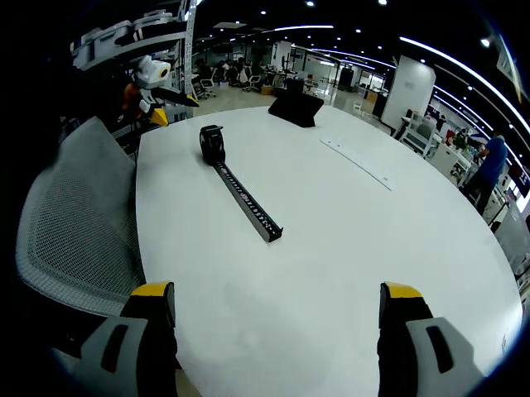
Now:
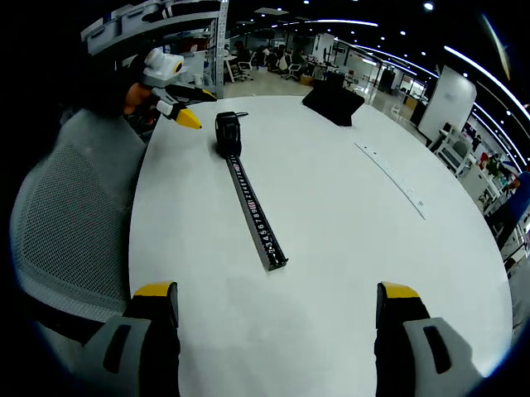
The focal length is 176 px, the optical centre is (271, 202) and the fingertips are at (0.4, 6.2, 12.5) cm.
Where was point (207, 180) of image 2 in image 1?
[199, 186]
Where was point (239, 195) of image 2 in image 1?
[232, 192]
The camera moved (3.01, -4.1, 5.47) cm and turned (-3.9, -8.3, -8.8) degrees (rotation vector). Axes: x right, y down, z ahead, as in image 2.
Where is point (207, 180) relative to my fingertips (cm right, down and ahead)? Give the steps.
In image 1: (199, 186)
Lens distortion: small
Corrected for the turn = (199, 186) rotated by (3.9, 8.3, 8.8) degrees = (231, 166)
Shift in x = 231 − 207 = 24 px
Pixels from centre = 231 − 271 = -40 px
Depth = (focal length × move right − pixels from centre × move ahead) ÷ shift = (176 × 3.01 − (-40) × 5.47) ÷ 24 = (529.76 − (-218.8)) ÷ 24 = 748.56 ÷ 24 = 31.2 cm
Right of the camera ≈ -12.0 cm
Down from the camera ≈ -4.1 cm
Offset = (right, down, depth) − fingertips = (-12.0, -4.1, 31.2) − (0.4, 6.2, 12.5) = (-12.4, -10.3, 18.7) cm
Between the fingers? no
